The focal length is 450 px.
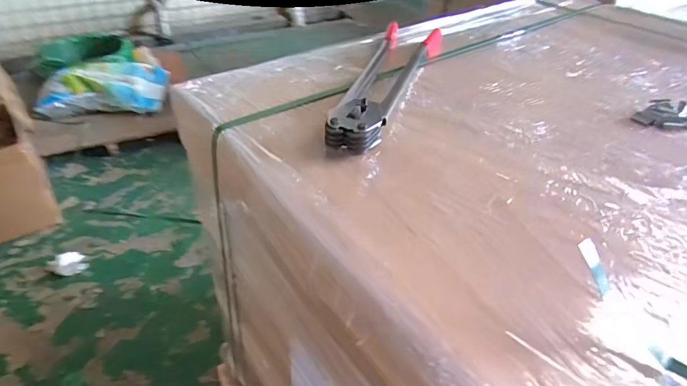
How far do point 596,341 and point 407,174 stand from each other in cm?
28.7

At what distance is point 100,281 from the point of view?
1637mm

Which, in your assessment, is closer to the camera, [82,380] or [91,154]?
[82,380]

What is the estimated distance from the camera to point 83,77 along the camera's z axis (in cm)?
232.7

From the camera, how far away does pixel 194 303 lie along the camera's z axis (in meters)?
1.591

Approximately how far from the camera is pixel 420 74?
861mm

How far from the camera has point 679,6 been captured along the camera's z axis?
1.916m

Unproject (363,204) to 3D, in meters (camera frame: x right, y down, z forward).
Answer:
(0.025, 0.014, 0.539)

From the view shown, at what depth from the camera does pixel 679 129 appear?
700 mm

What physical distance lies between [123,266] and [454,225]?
1555 mm

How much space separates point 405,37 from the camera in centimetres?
97.7

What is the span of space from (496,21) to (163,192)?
5.383ft

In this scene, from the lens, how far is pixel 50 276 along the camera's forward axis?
1.620 meters

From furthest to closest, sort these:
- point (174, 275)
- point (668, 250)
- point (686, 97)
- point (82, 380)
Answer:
point (174, 275) > point (82, 380) > point (686, 97) > point (668, 250)

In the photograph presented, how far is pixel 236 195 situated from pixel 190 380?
115.4 centimetres

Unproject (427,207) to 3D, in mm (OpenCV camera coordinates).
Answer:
(102, 17, 538)

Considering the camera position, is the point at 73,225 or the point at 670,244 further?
the point at 73,225

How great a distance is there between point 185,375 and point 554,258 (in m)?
1.437

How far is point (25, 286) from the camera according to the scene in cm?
158.7

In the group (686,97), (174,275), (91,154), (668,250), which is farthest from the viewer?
(91,154)

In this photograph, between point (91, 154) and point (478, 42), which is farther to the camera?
point (91, 154)

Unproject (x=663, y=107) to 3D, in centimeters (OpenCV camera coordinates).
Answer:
(52.6, -14.0, 73.3)

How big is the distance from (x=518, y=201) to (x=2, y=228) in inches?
77.54
